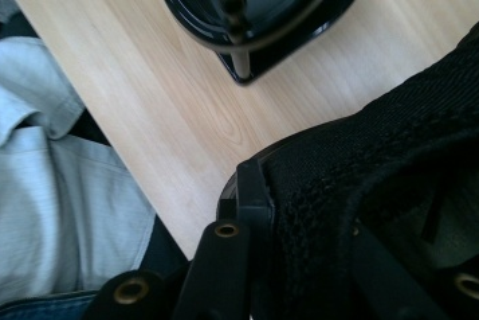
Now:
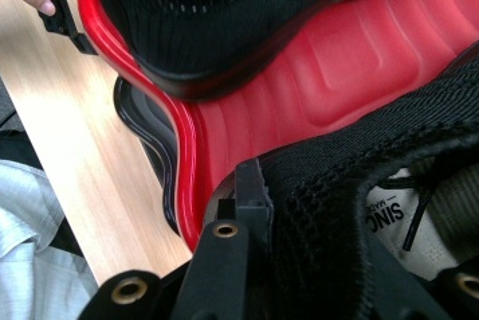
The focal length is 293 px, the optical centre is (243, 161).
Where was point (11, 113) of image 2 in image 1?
hidden
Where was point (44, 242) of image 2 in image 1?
[61, 129]
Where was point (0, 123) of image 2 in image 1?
hidden
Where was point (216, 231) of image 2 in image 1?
on the gripper
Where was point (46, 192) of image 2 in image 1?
[62, 74]
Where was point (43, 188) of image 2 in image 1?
[58, 70]
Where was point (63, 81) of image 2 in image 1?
out of view
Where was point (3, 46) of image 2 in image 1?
out of view
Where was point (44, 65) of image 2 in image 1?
out of view
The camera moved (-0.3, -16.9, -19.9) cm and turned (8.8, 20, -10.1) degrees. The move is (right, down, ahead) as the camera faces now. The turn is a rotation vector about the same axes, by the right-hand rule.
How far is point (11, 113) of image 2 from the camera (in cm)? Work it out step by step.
Match in image 1: hidden, so can't triangulate
Depth by eye ≈ 95.7 cm
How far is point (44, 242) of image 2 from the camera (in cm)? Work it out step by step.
Match in image 1: (61, 129)
Lens distortion: small
With the camera's turn undone = (61, 129) rotated by (-8.8, -20, 10.1) degrees = (-115, 118)
Parallax in x = -115 - 44 = -159 px
Pixels from centre = -115 - 243 = -358 px
Depth = (focal length × move right - pixels from centre × move ahead) / parallax = (293 × (-0.3) - (-358) × (-19.9)) / (-159) = (-87.9 - 7124.2) / (-159) = -7212.1 / (-159) = 45.4 cm
